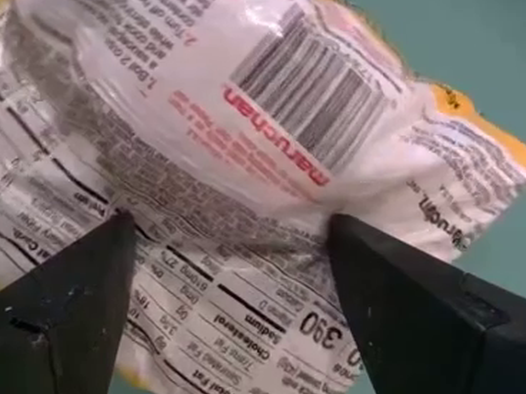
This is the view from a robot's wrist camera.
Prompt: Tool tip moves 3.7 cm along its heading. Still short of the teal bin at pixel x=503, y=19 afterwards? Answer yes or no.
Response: Yes.

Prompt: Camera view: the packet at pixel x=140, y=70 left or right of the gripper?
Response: Left.

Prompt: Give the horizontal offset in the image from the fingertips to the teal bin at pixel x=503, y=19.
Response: It comes to 9.0 cm to the right.

